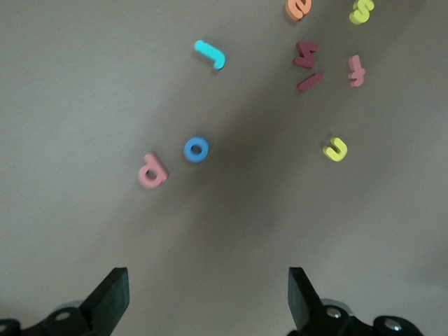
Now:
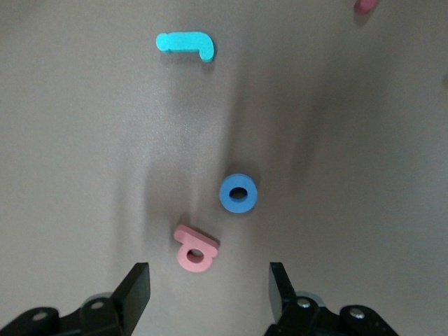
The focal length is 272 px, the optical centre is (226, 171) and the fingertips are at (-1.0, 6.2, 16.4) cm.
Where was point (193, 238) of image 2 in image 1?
[154, 163]
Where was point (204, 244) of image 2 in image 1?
[160, 171]
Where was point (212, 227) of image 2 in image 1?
[169, 162]
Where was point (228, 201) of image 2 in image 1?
[188, 151]
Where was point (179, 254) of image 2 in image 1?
[141, 169]
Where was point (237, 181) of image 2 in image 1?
[199, 142]
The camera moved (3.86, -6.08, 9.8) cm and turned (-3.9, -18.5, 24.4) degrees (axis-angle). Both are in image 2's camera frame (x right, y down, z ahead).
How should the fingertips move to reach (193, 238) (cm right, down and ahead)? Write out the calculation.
Same point in image 1: (154, 163)
Lens distortion: small
With the camera's turn undone = (154, 163) rotated by (3.9, 18.5, -24.4) degrees = (240, 157)
Parallax in y = 157 − 238 = -81 px
Pixels from centre = 157 − 171 = -14 px
Depth = (focal length × move down − pixels from centre × move ahead) ÷ parallax = (272 × (-6.08) − (-14) × 9.8) ÷ (-81) = (-1653.76 − (-137.2)) ÷ (-81) = -1516.56 ÷ (-81) = 18.7 cm
Right of the camera = (x − centre x) × depth ÷ focal length = (193 − 226) × 18.7 ÷ 272 = -2.3 cm
Down from the camera = (y − centre y) × depth ÷ focal length = (238 − 171) × 18.7 ÷ 272 = 4.6 cm
Offset = (right, down, depth) − fingertips = (-2.3, 4.6, 18.7) − (-1.0, 6.2, 16.4) = (-1.3, -1.6, 2.3) cm
If I closed now, would that point be between the fingertips? no
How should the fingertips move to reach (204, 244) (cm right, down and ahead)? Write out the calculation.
Same point in image 1: (160, 171)
Lens distortion: small
With the camera's turn undone = (160, 171) rotated by (3.9, 18.5, -24.4) degrees = (248, 161)
Parallax in y = 161 − 244 = -83 px
Pixels from centre = 161 − 171 = -10 px
Depth = (focal length × move down − pixels from centre × move ahead) ÷ parallax = (272 × (-6.08) − (-10) × 9.8) ÷ (-83) = (-1653.76 − (-98)) ÷ (-83) = -1555.76 ÷ (-83) = 18.7 cm
Right of the camera = (x − centre x) × depth ÷ focal length = (204 − 226) × 18.7 ÷ 272 = -1.5 cm
Down from the camera = (y − centre y) × depth ÷ focal length = (244 − 171) × 18.7 ÷ 272 = 5.0 cm
Offset = (right, down, depth) − fingertips = (-1.5, 5.0, 18.7) − (-1.0, 6.2, 16.4) = (-0.5, -1.2, 2.3) cm
If I closed now, would that point be between the fingertips? no
